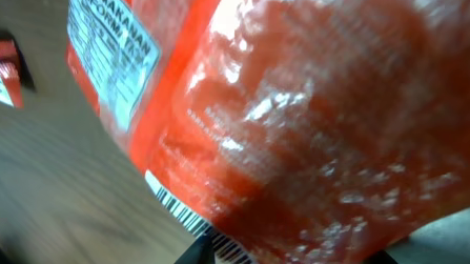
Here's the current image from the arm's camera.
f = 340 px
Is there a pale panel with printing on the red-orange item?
Yes, there is a pale panel with printing on it.
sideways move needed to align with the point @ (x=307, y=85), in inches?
Right 0.2 inches.
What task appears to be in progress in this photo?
The gripper appears to be picking up or handling a shiny red-orange package.
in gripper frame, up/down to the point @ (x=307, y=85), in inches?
Up 2.2 inches.
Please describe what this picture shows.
The picture is a blurry close-up of a shiny, crinkled red-orange package with a pale printed label, above a brownish surface.
